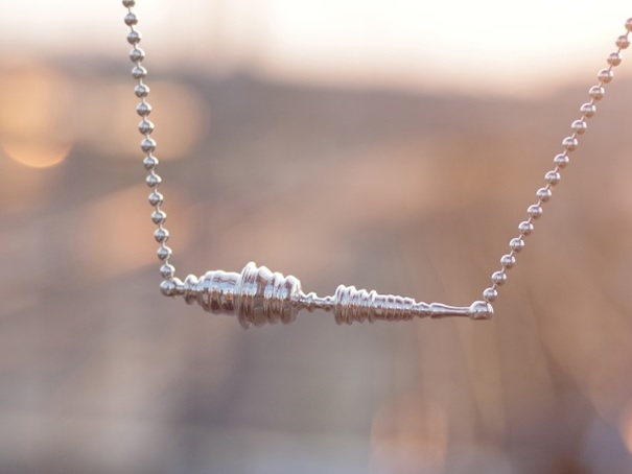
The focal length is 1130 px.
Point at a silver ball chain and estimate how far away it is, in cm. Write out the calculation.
Pixel: (558, 164)
Edge pixels: (487, 300), (631, 18)
Span in pixels = sqrt((631 - 487)^2 + (300 - 18)^2) = 317 px
Actual span ≈ 3.7 cm
Depth = focal length * actual span / span in pixels = 1130 * 3.7 / 317 = 13.2 cm
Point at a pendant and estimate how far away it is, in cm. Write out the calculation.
Pixel: (289, 300)
Edge pixels: (161, 287), (490, 315)
Span in pixels = sqrt((490 - 161)^2 + (315 - 287)^2) = 330 px
Actual span ≈ 3.7 cm
Depth = focal length * actual span / span in pixels = 1130 * 3.7 / 330 = 12.7 cm
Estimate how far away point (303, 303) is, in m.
0.128
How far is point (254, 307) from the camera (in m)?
0.127
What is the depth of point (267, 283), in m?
0.128
